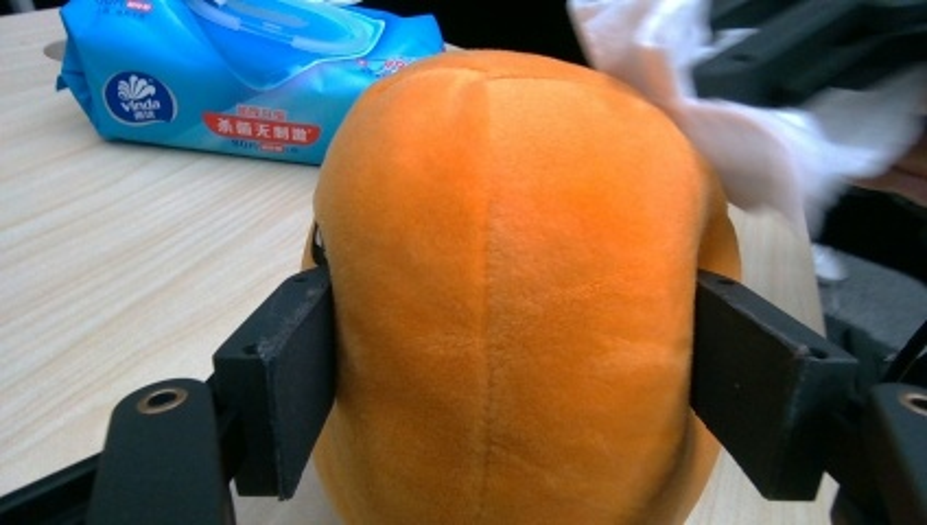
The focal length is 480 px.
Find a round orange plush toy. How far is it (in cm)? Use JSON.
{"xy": [523, 222], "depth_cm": 7.1}
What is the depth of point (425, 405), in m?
0.076
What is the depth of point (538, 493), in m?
0.075
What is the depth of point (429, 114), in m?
0.076
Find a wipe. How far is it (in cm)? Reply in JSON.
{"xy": [232, 77], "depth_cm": 24.0}
